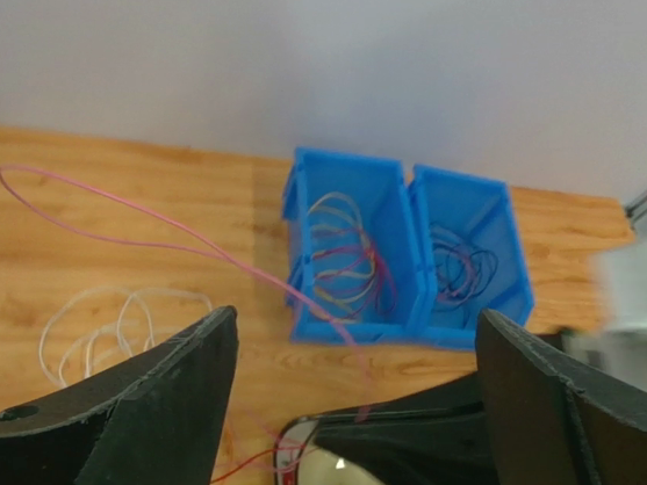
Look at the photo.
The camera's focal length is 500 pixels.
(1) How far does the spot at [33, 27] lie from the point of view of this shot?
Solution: About 58.1cm.
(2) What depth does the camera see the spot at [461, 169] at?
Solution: About 85.9cm.
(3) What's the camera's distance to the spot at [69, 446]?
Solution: About 6.4cm.
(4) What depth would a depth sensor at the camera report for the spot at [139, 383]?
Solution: About 8.8cm.
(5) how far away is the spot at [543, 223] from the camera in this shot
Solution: About 88.0cm.
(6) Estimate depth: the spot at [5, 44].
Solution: About 59.8cm.
